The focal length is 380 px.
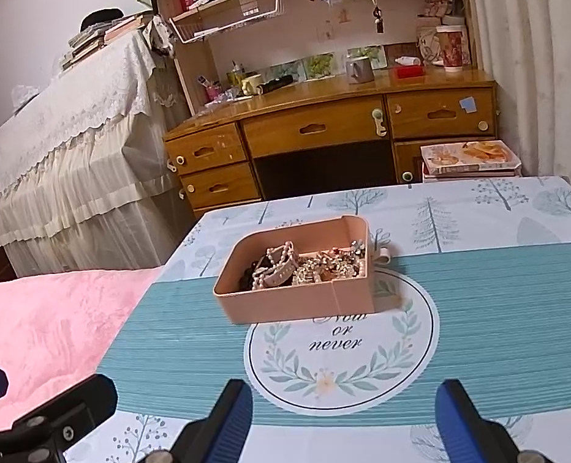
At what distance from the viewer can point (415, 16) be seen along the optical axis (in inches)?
52.33

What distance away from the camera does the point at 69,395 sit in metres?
0.115

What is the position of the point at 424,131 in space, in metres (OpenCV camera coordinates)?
(0.423, -0.329, 1.098)

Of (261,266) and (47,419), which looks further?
(261,266)

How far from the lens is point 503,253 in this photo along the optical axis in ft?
1.285

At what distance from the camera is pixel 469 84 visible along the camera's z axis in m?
0.973

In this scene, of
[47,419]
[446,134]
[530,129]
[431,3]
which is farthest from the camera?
[431,3]

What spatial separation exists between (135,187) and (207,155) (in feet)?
1.089

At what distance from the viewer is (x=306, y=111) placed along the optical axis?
1.191 m

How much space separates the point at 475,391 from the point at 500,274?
15.9cm

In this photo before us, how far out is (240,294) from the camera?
401mm

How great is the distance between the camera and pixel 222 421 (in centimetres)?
8.9

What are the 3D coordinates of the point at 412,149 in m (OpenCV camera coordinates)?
(0.396, -0.274, 1.142)

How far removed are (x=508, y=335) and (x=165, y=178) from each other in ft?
4.796

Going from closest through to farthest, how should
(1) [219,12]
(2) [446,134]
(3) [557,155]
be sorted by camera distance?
(3) [557,155] → (2) [446,134] → (1) [219,12]

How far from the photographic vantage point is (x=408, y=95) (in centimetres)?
105.5

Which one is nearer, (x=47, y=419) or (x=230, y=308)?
(x=47, y=419)

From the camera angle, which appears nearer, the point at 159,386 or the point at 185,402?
the point at 185,402

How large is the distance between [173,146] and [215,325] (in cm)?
111.8

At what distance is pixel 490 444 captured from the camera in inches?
2.68

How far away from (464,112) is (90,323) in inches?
46.47

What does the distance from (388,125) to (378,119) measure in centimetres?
3.8

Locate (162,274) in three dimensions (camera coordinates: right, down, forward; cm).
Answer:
(-20.4, 6.5, 59.5)
